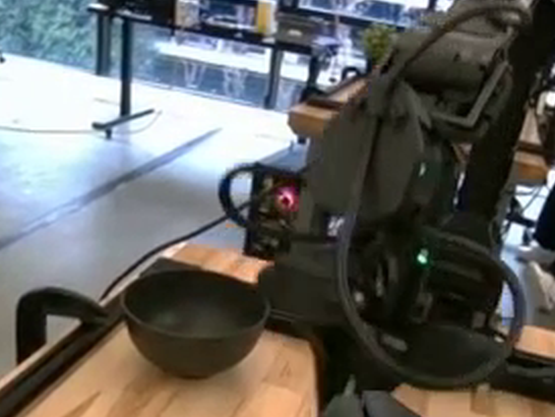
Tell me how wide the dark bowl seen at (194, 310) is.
~0.146 m

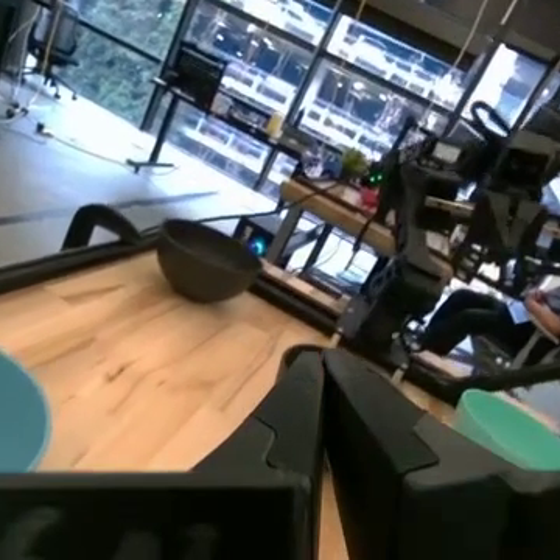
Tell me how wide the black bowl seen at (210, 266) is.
~0.131 m

